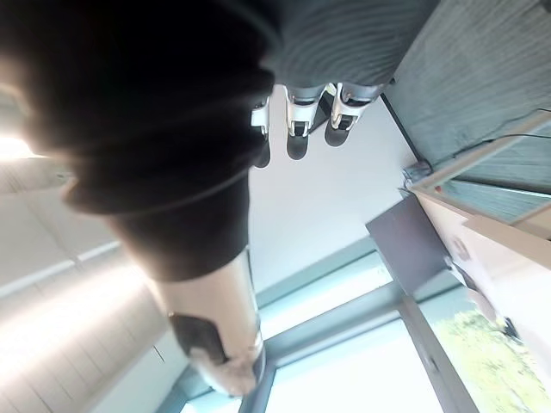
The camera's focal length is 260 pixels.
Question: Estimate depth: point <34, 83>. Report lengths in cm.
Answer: 5.1 cm

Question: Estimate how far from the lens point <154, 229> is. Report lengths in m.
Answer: 0.067 m

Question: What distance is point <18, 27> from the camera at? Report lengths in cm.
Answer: 4.7 cm

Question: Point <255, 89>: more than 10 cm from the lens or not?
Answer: No

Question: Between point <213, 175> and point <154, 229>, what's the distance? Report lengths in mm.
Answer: 21 mm

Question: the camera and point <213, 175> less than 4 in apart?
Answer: Yes

